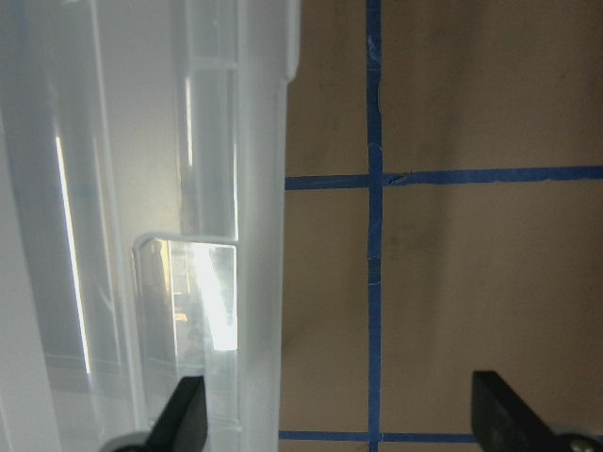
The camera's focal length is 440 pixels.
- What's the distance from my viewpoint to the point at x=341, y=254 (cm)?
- It's 33.9 cm away.
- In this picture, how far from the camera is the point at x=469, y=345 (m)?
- Around 0.357 m.
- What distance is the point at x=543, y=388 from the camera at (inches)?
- The depth is 14.4 in.
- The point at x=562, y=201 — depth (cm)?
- About 31.3 cm from the camera.
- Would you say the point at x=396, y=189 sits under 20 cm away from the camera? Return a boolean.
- false
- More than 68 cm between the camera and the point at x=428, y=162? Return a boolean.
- false
